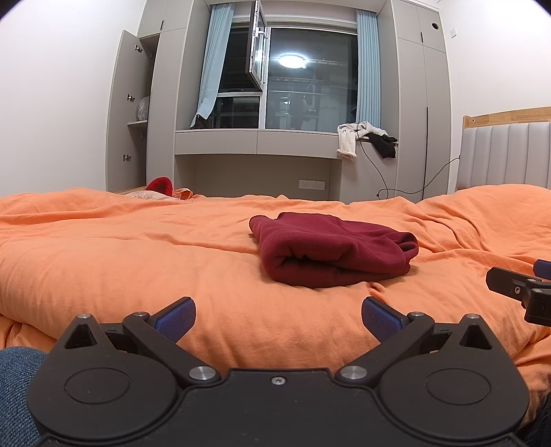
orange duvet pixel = (121, 261)
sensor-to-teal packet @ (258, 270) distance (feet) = can't see any teal packet
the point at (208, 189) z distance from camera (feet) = 8.2
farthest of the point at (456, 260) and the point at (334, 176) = point at (334, 176)
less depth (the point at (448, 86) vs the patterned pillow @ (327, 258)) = no patterned pillow in this image
